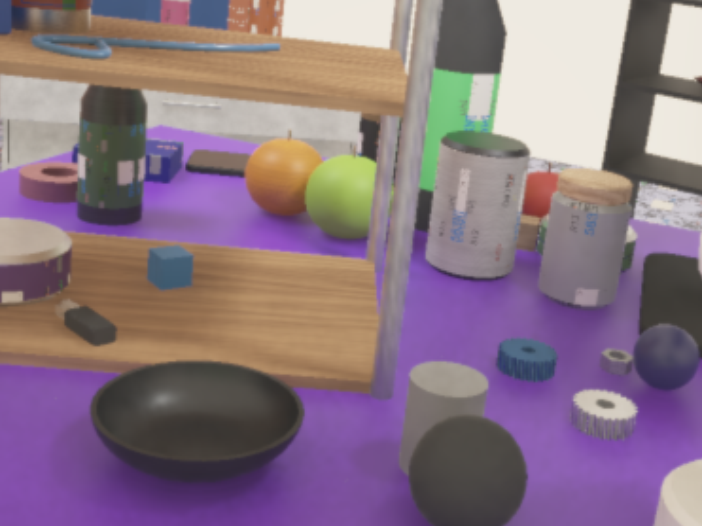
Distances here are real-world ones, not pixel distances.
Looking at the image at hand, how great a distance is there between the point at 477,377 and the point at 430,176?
0.407 m

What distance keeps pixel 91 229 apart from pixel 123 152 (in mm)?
69

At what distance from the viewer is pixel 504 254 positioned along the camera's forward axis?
2.738ft

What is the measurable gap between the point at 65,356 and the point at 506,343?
278 mm

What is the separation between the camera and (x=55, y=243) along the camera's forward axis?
0.700 meters

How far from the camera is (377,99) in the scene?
1.885 ft

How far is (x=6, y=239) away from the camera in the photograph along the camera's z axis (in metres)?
0.698

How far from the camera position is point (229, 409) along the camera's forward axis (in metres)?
0.580

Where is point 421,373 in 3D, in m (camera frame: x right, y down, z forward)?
(0.037, 0.058, 0.546)

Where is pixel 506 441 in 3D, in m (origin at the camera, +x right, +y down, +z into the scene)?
(0.072, 0.083, 0.484)

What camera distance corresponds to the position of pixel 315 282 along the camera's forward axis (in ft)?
2.546

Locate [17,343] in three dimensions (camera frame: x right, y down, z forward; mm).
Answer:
(-198, 47, 634)

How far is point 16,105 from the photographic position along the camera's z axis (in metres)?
2.279

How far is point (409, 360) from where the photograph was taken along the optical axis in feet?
2.238

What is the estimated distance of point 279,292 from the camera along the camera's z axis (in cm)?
75.1
